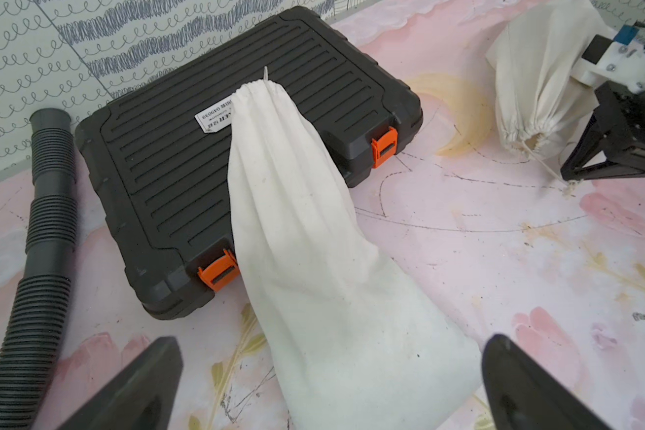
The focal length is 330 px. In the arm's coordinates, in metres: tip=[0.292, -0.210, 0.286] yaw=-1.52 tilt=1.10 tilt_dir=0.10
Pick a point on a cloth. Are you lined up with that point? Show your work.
Cloth: at (378, 366)
Spot straight below the gripper: (356, 397)
Error right in the picture ≈ 0.017 m
Error up in the picture ≈ 0.018 m
Picture right, in the arm's axes = (cos(yaw), sin(yaw)) = (cos(-1.52), sin(-1.52)) = (0.051, -0.999)
Picture up, in the arm's axes = (-sin(yaw), cos(yaw)) = (0.999, 0.051)
Move = error right × picture right + error up × picture up = 0.017 × (0.051, -0.999) + 0.018 × (0.999, 0.051) = (0.019, -0.016) m
Target = tip + move = (0.292, -0.210) + (0.019, -0.016) = (0.311, -0.226) m
Length of the move = √(0.019² + (-0.016)²) = 0.025 m
Lined up (within 0.02 m)? 0.025 ≥ 0.02, so no
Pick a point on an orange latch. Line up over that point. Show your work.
Orange latch: at (220, 271)
Spot straight below the gripper: (356, 397)
Error right in the picture ≈ -0.132 m
Error up in the picture ≈ 0.103 m
Picture right, in the arm's axes = (cos(yaw), sin(yaw)) = (cos(-1.52), sin(-1.52)) = (0.051, -0.999)
Picture up, in the arm's axes = (-sin(yaw), cos(yaw)) = (0.999, 0.051)
Move = error right × picture right + error up × picture up = -0.132 × (0.051, -0.999) + 0.103 × (0.999, 0.051) = (0.096, 0.137) m
Target = tip + move = (0.292, -0.210) + (0.096, 0.137) = (0.388, -0.073) m
Length of the move = √(0.096² + 0.137²) = 0.167 m
Already lined up (within 0.02 m)? 0.167 ≥ 0.02, so no
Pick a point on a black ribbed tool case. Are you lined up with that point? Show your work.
Black ribbed tool case: at (158, 164)
Spot straight below the gripper: (356, 397)
Error right in the picture ≈ -0.213 m
Error up in the picture ≈ 0.209 m
Picture right, in the arm's axes = (cos(yaw), sin(yaw)) = (cos(-1.52), sin(-1.52)) = (0.051, -0.999)
Picture up, in the arm's axes = (-sin(yaw), cos(yaw)) = (0.999, 0.051)
Move = error right × picture right + error up × picture up = -0.213 × (0.051, -0.999) + 0.209 × (0.999, 0.051) = (0.198, 0.223) m
Target = tip + move = (0.292, -0.210) + (0.198, 0.223) = (0.490, 0.013) m
Length of the move = √(0.198² + 0.223²) = 0.298 m
Lined up (within 0.02 m)? 0.298 ≥ 0.02, so no
